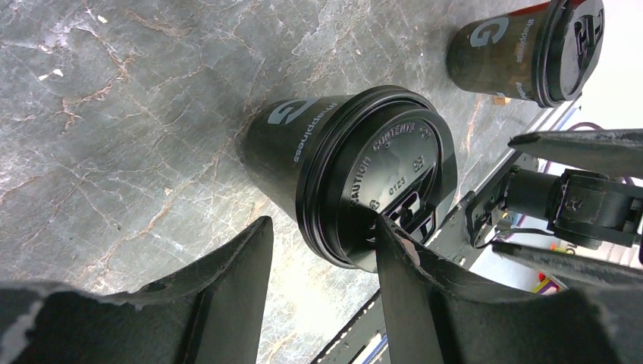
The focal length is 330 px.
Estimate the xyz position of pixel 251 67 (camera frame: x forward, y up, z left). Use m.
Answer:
(0.201, 0.071, 0.046)

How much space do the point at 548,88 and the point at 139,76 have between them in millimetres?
286

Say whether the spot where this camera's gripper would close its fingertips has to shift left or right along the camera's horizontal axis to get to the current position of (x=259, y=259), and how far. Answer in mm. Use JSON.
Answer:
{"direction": "left", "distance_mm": 22}

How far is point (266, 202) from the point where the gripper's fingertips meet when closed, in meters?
0.091

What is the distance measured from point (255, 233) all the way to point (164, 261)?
0.111 metres

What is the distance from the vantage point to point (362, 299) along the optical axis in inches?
12.93

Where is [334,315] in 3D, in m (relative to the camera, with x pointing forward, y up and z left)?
(0.306, -0.124, -0.007)

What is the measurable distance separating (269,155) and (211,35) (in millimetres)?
80

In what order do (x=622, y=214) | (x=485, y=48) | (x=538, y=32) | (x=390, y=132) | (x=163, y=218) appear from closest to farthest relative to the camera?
(x=390, y=132)
(x=163, y=218)
(x=538, y=32)
(x=485, y=48)
(x=622, y=214)

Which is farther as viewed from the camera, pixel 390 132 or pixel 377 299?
pixel 377 299

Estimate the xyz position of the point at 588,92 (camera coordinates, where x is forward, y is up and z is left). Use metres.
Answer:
(0.603, 0.169, -0.487)

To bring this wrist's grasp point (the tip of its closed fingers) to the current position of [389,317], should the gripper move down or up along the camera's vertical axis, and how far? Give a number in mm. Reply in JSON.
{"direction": "down", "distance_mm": 28}

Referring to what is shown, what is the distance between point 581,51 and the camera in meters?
0.270

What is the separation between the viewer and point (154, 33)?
0.541ft

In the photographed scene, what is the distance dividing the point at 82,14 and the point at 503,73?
0.289 m

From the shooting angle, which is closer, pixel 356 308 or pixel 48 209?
pixel 48 209

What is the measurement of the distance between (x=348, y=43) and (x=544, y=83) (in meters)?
0.156

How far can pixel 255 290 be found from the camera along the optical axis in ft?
0.363

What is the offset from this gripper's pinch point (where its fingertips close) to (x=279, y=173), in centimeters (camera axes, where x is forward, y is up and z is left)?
(0.1, 2.3, 2.0)

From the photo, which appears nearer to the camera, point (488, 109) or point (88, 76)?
point (88, 76)

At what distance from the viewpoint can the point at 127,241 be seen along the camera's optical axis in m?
0.180

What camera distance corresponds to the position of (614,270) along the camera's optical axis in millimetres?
105

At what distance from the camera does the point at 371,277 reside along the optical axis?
0.329 meters

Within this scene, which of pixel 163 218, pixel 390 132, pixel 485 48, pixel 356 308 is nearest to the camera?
pixel 390 132

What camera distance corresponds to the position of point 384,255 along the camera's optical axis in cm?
12.2

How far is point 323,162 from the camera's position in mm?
126

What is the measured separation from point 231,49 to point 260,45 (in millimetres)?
19
